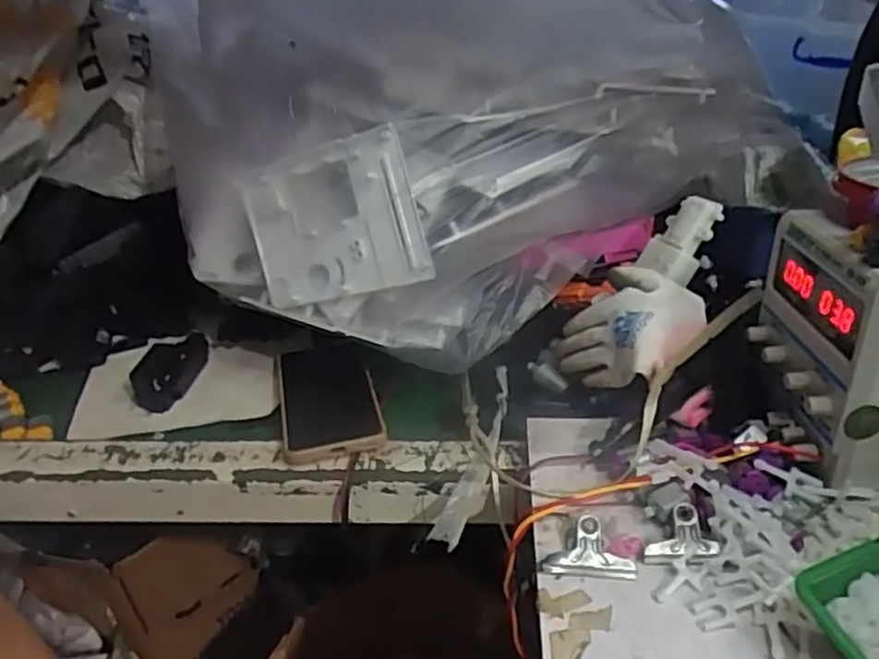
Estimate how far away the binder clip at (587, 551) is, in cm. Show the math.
Endpoints: (539, 563), (636, 569)
Actual size: about 5.9 cm
Size in pixels = sqrt((636 - 539)^2 + (569 - 563)^2) = 97 px
Focal length: about 720 px
Distance = focal length * actual size / size in pixels = 720 * 5.9 / 97 = 43.8 cm
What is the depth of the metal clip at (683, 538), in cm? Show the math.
Endpoints: (643, 551), (720, 551)
Actual size: about 4.7 cm
Size in pixels = 720 - 643 = 77 px
Distance = focal length * actual size / size in pixels = 720 * 4.7 / 77 = 43.9 cm
